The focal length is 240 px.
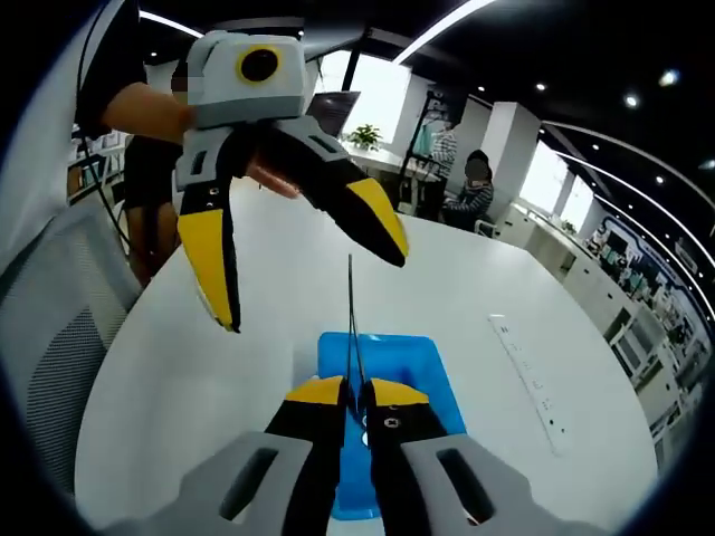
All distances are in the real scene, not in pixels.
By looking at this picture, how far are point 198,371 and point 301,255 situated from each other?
0.264 metres

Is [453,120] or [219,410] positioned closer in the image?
[219,410]

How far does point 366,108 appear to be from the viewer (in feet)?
11.139

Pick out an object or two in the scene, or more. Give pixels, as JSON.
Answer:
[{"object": "tweezers", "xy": [350, 318]}]

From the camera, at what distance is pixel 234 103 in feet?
0.327

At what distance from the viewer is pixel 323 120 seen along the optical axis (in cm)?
72.7

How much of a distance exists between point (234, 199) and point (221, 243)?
56.3cm

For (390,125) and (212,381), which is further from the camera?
(390,125)

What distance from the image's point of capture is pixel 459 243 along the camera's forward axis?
0.656m

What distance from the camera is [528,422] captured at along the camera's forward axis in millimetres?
208

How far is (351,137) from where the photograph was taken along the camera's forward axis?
9.056ft

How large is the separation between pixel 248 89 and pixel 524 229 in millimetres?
3223

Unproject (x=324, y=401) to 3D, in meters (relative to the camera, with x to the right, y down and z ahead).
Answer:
(-0.014, 0.051, 0.083)

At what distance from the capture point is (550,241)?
2.279 m

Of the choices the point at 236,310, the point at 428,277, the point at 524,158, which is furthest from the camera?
the point at 524,158

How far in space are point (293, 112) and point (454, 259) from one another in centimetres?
51.2

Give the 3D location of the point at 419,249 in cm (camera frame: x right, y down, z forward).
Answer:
(14.3, -5.5, 54.3)

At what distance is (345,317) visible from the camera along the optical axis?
30.9 cm
